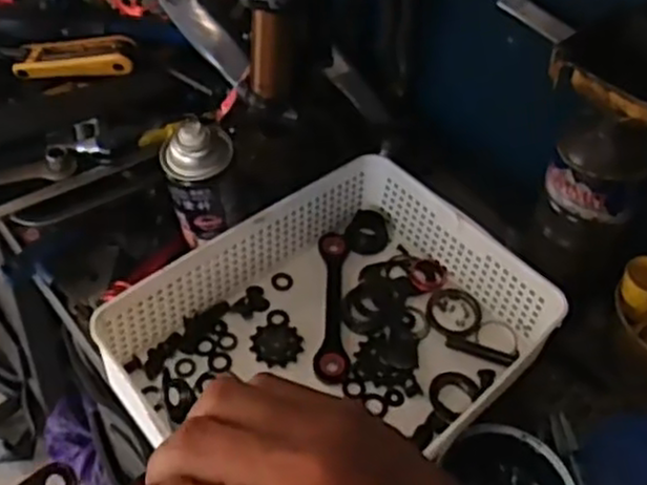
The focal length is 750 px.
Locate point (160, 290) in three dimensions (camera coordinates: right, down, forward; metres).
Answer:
(-0.137, 0.039, 0.636)

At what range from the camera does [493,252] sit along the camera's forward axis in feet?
2.23

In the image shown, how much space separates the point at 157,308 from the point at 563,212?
0.35 metres

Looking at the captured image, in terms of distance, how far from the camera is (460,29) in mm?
719

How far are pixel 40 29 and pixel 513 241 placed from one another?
1.759ft

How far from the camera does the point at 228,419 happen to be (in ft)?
0.96

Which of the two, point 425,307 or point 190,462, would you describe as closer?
point 190,462

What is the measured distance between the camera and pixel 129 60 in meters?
0.77

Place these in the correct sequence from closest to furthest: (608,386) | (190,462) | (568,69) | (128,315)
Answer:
(190,462), (568,69), (128,315), (608,386)

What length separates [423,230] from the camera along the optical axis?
73.8cm

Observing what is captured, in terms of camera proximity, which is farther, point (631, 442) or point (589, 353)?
point (589, 353)

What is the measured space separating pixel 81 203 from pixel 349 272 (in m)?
0.28

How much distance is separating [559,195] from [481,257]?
11.5 centimetres

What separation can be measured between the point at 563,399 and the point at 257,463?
1.535 ft

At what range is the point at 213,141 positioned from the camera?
0.64 metres

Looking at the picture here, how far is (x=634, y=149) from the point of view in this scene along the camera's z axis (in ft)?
1.83

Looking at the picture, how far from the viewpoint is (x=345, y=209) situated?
76.6cm

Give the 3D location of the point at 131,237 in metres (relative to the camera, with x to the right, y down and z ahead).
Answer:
(-0.194, -0.006, 0.762)

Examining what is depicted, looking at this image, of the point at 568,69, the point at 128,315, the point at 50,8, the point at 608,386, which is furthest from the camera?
the point at 50,8

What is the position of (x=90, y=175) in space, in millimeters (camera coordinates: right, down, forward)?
(-226, -66, 723)

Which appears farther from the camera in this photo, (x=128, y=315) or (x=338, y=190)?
(x=338, y=190)

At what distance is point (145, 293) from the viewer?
625 millimetres

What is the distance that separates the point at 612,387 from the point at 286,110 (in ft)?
1.29
